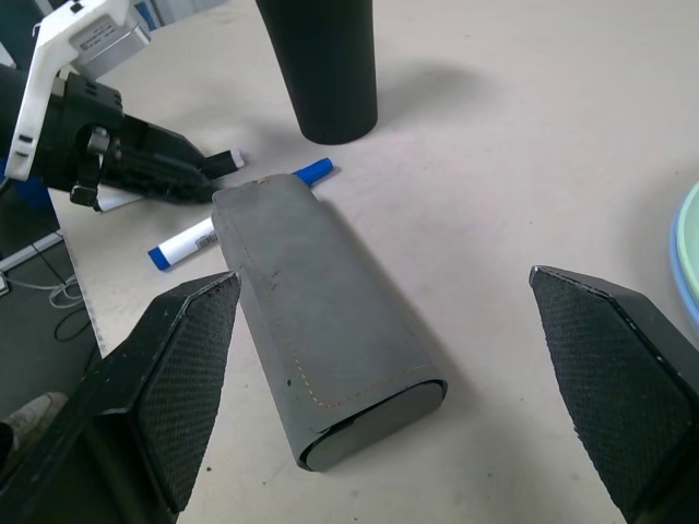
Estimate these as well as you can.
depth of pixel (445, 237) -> About 23.4 centimeters
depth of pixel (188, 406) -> About 7.2 centimeters
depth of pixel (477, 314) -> About 19.7 centimeters
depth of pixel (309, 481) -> About 16.2 centimeters
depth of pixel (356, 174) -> About 28.7 centimeters
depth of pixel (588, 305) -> About 7.9 centimeters
